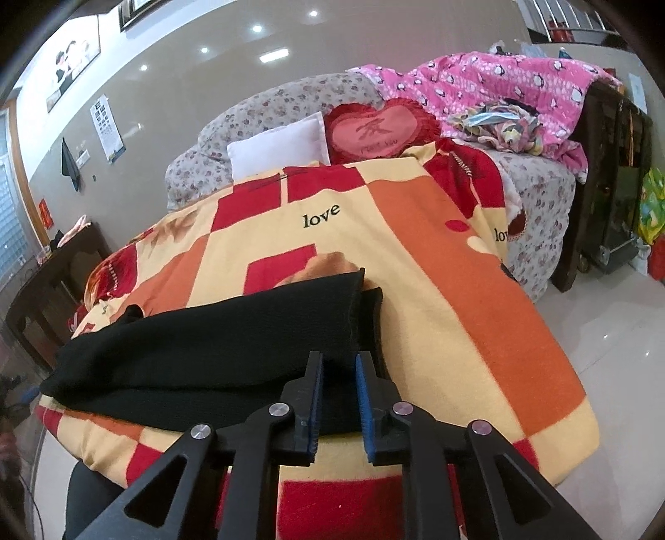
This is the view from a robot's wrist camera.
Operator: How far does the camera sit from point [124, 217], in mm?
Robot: ~1290 mm
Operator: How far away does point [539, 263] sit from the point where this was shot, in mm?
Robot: ~619 mm
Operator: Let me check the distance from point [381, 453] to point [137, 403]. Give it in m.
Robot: ~0.232 m
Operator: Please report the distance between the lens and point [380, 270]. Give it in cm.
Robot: ~22.6 cm
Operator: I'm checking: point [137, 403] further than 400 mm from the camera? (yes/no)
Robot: no
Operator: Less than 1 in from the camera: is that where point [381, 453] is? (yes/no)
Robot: no
